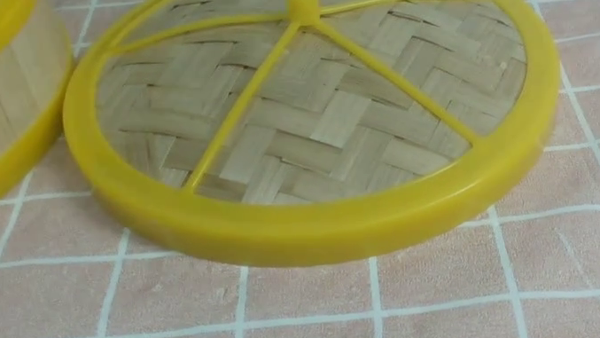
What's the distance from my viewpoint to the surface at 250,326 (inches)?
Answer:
roughly 11.3 in
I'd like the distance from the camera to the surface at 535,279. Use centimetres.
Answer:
roughly 28.3 cm
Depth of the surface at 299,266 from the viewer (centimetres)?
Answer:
roughly 30.3 cm
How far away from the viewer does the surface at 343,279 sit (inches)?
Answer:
roughly 11.6 in
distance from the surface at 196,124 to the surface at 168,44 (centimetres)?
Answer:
roughly 6.3 cm
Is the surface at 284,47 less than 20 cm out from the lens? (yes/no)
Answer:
no
